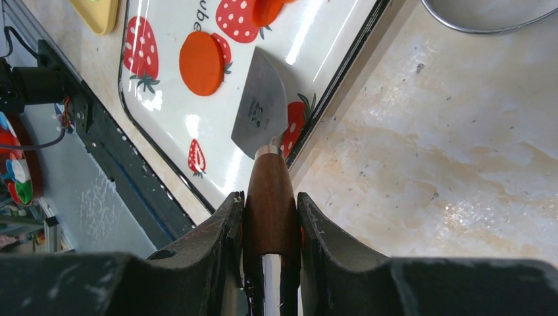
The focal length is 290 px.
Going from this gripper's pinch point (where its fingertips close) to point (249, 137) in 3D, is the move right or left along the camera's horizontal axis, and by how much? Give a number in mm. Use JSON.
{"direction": "left", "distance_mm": 22}

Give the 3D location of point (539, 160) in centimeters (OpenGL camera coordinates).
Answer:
(14.2, -0.1, -15.3)

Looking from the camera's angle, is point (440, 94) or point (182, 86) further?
point (182, 86)

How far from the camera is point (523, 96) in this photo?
151 millimetres

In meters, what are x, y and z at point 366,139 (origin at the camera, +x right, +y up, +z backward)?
(0.064, 0.015, -0.209)

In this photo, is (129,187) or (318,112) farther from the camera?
(129,187)

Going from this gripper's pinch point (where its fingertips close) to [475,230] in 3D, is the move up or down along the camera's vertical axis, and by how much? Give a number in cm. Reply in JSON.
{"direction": "down", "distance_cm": 2.5}

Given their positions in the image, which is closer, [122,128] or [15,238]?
[122,128]

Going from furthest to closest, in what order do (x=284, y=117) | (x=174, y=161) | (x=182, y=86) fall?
(x=174, y=161)
(x=182, y=86)
(x=284, y=117)

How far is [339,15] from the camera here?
0.640 ft

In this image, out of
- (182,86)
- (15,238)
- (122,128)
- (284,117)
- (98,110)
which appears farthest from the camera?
(15,238)

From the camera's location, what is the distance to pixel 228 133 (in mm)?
291

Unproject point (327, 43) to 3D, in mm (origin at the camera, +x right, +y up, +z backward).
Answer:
(35, 84, -205)

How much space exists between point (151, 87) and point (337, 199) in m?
0.269

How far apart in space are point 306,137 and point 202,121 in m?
0.132

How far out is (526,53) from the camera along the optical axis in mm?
146

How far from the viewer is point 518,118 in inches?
6.07

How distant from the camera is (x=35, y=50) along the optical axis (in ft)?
1.884

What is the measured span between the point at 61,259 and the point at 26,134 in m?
0.946

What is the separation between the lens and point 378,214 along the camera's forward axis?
0.218 meters

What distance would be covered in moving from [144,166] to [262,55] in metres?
0.279

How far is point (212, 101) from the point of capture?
0.293 meters

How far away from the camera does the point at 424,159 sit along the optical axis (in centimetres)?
18.9

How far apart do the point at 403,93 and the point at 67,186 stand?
0.748m

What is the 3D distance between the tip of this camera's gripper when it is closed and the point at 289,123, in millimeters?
103

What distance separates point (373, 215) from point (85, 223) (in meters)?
0.664

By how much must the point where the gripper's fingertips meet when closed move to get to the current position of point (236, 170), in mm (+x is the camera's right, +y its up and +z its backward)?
(-41, 9, -149)
